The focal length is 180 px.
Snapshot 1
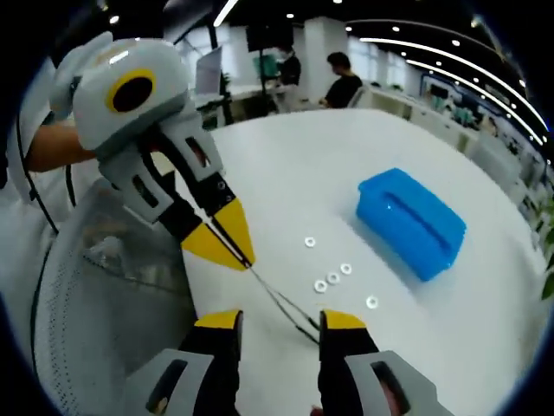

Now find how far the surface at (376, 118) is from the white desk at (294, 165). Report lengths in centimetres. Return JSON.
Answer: {"answer_cm": 67.8}
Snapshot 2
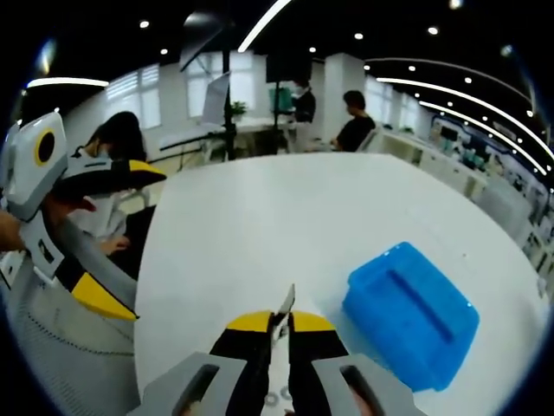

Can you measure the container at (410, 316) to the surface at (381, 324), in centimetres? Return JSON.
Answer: {"answer_cm": 8.5}
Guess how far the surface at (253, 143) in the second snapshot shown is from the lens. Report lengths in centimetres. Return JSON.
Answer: {"answer_cm": 243.0}
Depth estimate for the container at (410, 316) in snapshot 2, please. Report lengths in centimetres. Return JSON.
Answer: {"answer_cm": 17.0}
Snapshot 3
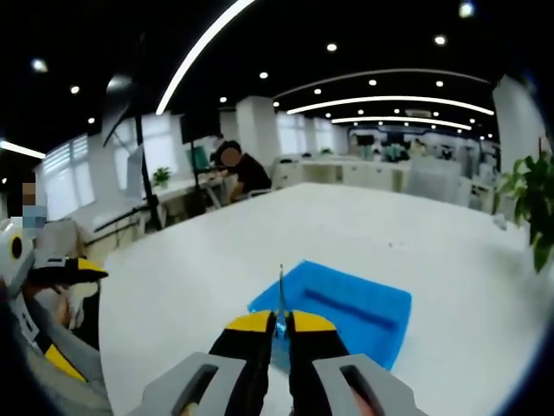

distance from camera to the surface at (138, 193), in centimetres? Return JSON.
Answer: {"answer_cm": 59.3}
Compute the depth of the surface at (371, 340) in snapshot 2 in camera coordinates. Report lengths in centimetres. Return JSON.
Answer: {"answer_cm": 15.4}
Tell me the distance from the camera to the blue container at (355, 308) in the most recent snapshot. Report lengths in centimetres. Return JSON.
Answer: {"answer_cm": 22.7}
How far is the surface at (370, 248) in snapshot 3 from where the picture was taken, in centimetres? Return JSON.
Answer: {"answer_cm": 38.1}
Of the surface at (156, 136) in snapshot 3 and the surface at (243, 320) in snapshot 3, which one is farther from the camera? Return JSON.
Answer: {"answer": "surface at (156, 136) in snapshot 3"}
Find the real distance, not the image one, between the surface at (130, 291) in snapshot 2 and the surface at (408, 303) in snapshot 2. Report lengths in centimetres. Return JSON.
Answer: {"answer_cm": 39.9}
